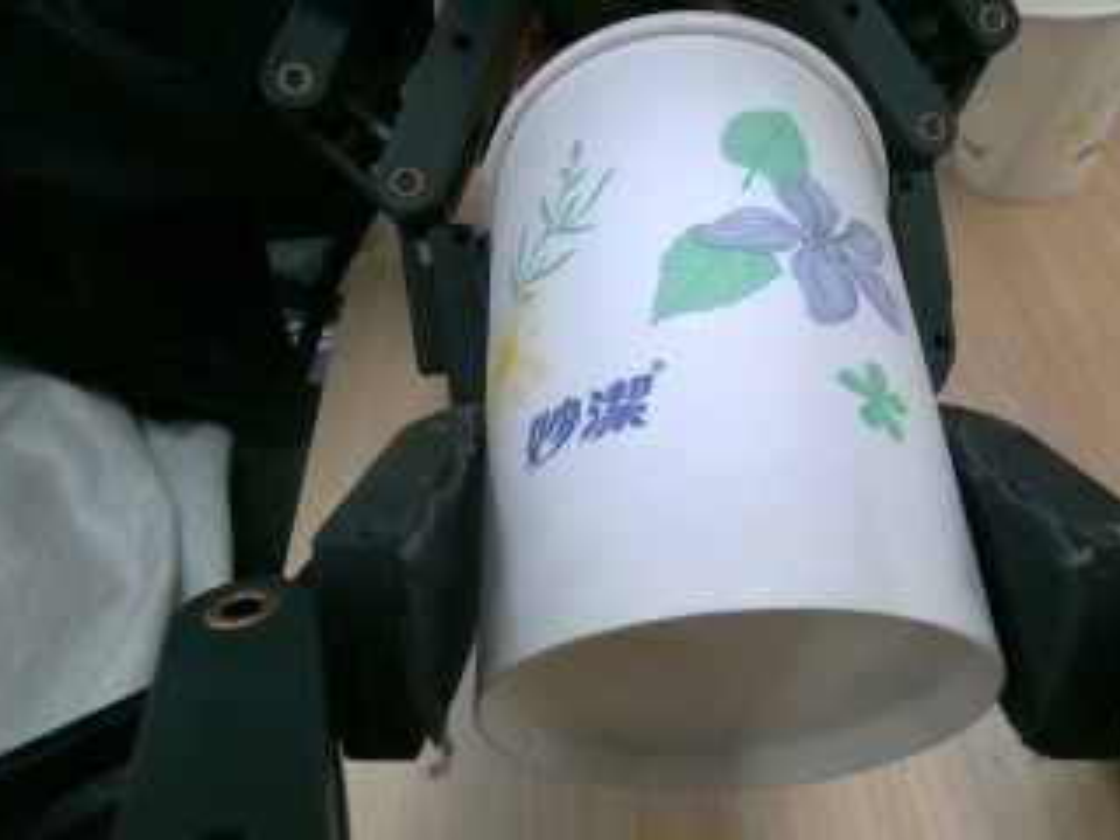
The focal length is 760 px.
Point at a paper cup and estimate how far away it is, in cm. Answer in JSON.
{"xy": [740, 638], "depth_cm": 6.2}
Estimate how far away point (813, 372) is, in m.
0.069
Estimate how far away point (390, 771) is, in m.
0.213
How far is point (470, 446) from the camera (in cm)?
8.1
